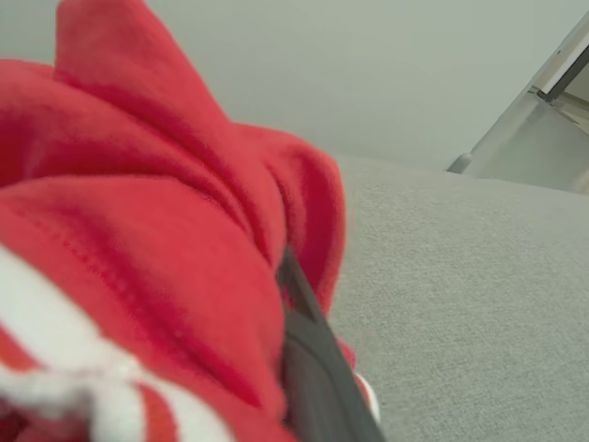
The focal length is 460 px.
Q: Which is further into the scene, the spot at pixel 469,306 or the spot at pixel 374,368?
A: The spot at pixel 469,306, I'd say.
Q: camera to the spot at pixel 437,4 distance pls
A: 721mm or so.
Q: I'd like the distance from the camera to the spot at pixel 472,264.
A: It's roughly 358mm from the lens.
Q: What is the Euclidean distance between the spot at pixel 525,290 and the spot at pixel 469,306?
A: About 83mm apart.
